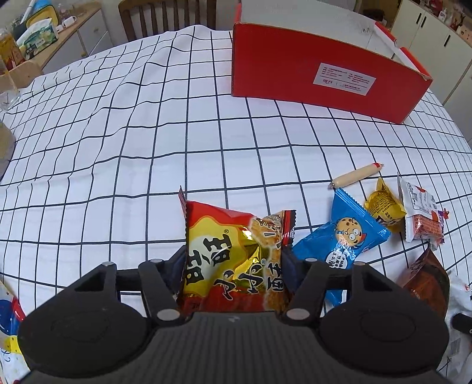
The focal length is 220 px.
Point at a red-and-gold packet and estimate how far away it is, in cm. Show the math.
Position in the image: (233, 251)
Opposite edges: (188, 252), (280, 254)
Apparent size = √((280 - 188)² + (254 - 252)²) = 92 px
Real size ≈ 5.5 cm
Distance from the camera = focal length × real size / apparent size = 220 × 5.5 / 92 = 13.2 cm
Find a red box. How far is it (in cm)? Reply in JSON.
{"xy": [318, 71], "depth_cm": 21.8}
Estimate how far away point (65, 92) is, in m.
0.295
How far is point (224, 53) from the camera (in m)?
0.328
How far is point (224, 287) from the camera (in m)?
0.120
